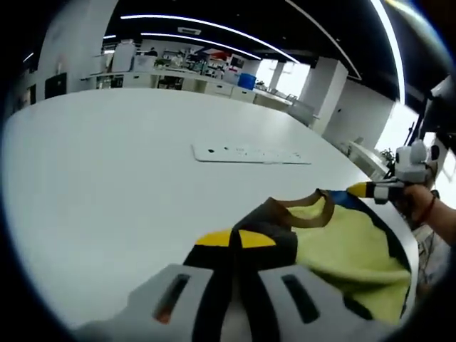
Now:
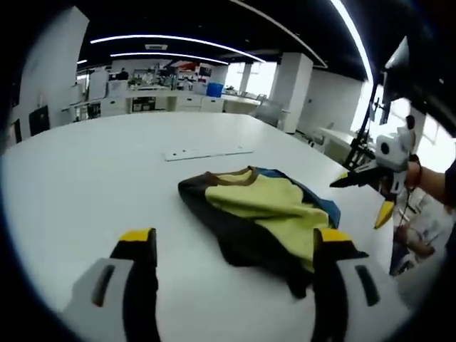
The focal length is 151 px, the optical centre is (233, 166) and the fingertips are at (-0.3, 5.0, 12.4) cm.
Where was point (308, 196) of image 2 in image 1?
[394, 243]
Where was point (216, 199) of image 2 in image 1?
[311, 269]
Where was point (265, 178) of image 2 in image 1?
[343, 212]
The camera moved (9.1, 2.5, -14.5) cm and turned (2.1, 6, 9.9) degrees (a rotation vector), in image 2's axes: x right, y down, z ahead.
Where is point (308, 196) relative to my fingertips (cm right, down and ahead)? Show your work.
Same point in image 1: (394, 243)
Lens distortion: too large to triangulate
Depth: about 24.9 cm
Right of the camera: about 13.9 cm
Down from the camera: about 5.4 cm
Offset = (right, down, depth) - fingertips = (13.9, 5.4, 24.9) - (-0.3, 5.0, 12.4) = (14.2, 0.4, 12.5) cm
Would the fingertips close on that exact spot? no
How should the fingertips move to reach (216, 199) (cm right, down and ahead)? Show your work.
Same point in image 1: (311, 269)
Lens distortion: too large to triangulate
Depth: about 24.2 cm
Right of the camera = (x - centre x) * depth / focal length = (216 - 233) * 24.2 / 151 = -2.7 cm
Down from the camera = (y - centre y) * depth / focal length = (199 - 166) * 24.2 / 151 = 5.3 cm
Offset = (right, down, depth) - fingertips = (-2.7, 5.3, 24.2) - (-0.3, 5.0, 12.4) = (-2.4, 0.3, 11.8) cm
Would the fingertips close on that exact spot? no
